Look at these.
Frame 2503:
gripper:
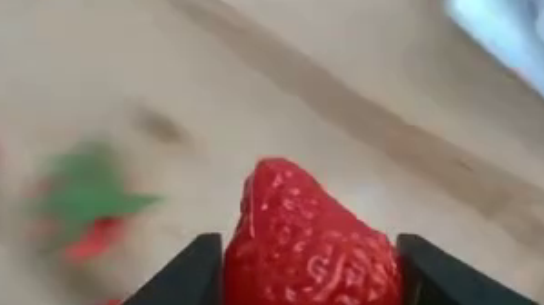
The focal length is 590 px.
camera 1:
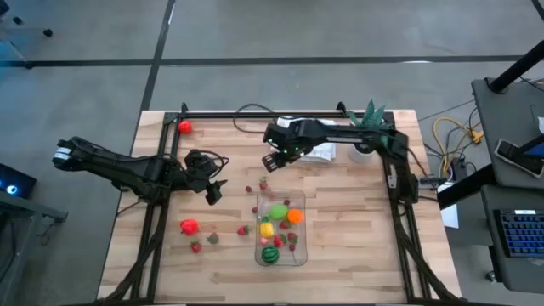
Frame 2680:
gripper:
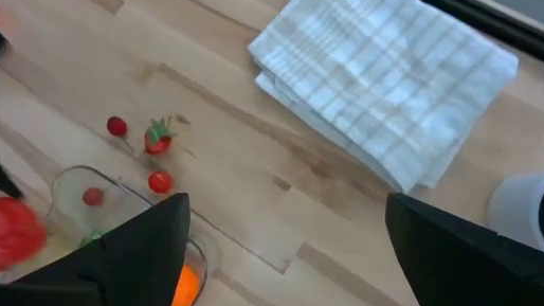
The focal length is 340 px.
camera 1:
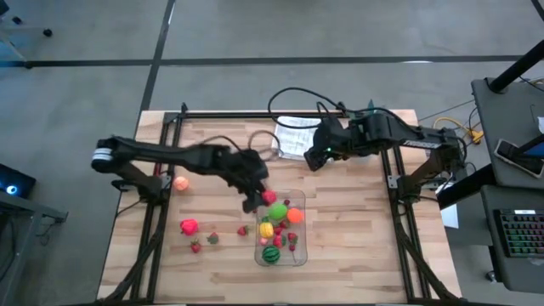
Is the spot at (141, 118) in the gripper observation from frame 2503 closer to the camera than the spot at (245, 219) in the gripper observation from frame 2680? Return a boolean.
true
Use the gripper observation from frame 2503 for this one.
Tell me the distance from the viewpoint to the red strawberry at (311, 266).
9.3 cm
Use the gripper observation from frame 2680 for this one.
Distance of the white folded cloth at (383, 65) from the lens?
38.6 cm
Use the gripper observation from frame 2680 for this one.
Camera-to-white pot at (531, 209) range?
30.3 cm
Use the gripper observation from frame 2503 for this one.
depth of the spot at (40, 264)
22.3 cm
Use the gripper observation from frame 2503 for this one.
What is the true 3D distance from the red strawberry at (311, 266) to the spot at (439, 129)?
10.9 cm
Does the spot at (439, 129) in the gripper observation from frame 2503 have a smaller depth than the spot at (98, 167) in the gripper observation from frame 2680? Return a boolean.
true
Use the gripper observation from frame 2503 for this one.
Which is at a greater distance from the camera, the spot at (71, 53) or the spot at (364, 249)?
the spot at (71, 53)
